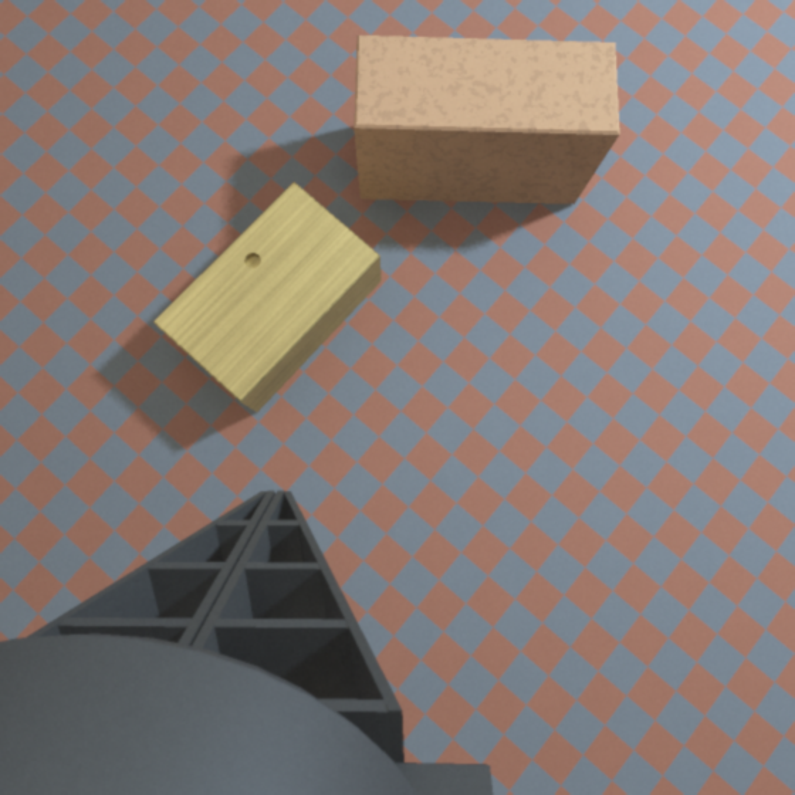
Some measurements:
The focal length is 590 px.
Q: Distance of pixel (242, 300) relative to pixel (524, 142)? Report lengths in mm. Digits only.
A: 105
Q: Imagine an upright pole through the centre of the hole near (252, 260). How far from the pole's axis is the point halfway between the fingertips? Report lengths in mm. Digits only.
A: 83
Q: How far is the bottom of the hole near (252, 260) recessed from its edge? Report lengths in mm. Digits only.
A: 3
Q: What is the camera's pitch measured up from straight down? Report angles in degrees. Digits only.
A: 9
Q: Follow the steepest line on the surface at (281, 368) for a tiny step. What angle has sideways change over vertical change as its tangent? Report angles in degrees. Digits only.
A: 1
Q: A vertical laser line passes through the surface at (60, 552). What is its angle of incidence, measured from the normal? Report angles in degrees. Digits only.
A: 0
